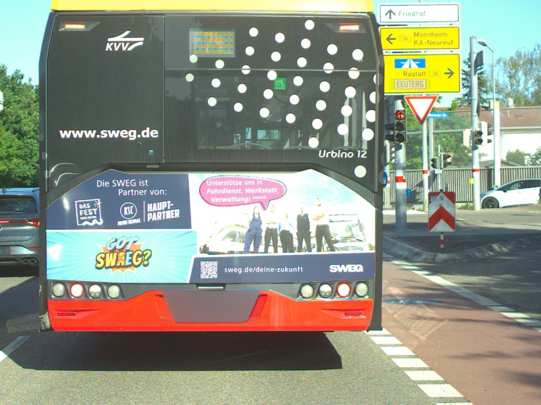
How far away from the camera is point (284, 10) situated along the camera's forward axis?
29.6 ft

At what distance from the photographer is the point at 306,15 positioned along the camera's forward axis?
9.05 meters

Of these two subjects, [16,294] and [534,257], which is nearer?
[16,294]

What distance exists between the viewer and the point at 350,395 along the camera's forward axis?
29.6ft

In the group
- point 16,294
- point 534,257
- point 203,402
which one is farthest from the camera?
point 534,257

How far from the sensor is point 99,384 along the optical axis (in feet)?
30.3

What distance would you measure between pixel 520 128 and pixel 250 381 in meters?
57.9

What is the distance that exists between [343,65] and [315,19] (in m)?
0.39

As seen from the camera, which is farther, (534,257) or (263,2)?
(534,257)

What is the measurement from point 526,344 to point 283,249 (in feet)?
12.1

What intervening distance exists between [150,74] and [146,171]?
0.70 metres

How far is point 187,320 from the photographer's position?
9.07 metres

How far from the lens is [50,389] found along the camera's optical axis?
9138 millimetres

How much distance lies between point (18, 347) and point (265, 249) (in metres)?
3.43

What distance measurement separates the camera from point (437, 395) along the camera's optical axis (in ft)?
29.5

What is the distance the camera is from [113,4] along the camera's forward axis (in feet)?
29.7

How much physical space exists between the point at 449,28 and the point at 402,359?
69.0ft

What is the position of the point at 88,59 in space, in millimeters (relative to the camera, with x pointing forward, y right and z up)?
(9039, -1326, 1030)

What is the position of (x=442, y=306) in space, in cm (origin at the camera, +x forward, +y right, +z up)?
(1519, 209, -126)

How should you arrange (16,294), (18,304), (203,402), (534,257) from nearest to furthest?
(203,402) → (18,304) → (16,294) → (534,257)

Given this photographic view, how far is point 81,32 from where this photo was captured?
9079mm

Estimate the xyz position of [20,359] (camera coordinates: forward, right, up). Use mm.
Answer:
(10703, -2145, -1344)
